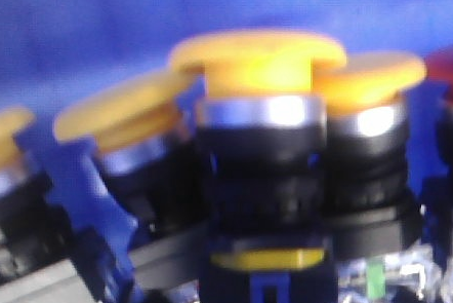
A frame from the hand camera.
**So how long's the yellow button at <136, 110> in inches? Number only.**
1.2

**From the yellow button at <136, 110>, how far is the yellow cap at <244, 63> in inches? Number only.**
1.4

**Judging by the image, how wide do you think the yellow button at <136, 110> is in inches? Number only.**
0.5

